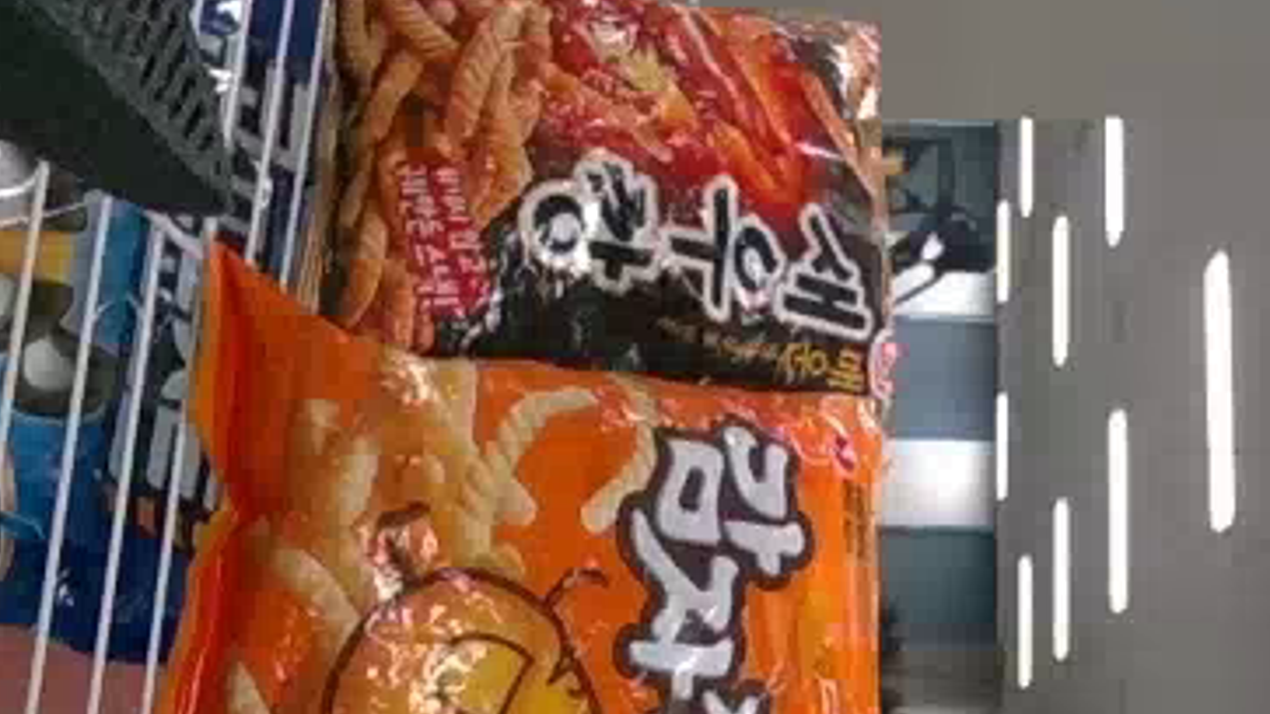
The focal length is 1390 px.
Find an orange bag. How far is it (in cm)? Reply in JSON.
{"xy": [509, 600], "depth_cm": 36.6}
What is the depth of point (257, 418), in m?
0.35
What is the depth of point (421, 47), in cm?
42.3
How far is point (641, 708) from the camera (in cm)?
38.2
